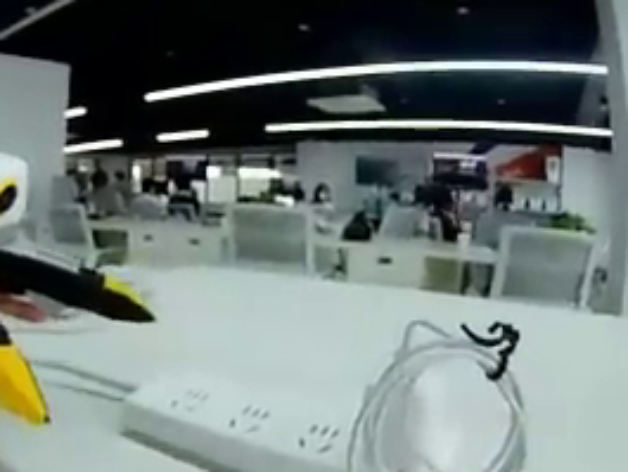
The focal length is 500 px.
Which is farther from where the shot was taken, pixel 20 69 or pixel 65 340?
pixel 20 69

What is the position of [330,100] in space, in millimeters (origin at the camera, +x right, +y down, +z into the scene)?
(223, -1454, 5319)

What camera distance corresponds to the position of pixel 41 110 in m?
4.64

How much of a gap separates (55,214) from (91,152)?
7.186ft

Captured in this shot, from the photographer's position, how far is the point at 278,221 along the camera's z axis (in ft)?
8.13

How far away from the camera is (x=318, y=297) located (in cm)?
87.8

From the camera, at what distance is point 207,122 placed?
533.3 centimetres

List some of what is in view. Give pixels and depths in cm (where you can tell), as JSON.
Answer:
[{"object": "power strip", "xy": [259, 425], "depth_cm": 27.2}, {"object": "looped cable", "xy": [444, 402]}]

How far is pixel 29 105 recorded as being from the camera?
4.51 metres

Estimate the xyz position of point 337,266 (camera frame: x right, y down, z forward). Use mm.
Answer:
(129, 163, 2705)

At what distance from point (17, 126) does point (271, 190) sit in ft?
9.06

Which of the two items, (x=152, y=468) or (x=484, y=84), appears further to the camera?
(x=484, y=84)

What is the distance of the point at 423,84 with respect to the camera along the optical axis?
5182mm

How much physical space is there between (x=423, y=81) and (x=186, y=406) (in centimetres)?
528.0

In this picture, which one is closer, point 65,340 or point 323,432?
point 323,432

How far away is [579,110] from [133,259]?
15.706 ft

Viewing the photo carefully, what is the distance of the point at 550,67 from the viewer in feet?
13.51

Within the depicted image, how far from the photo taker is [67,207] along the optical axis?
10.892 ft
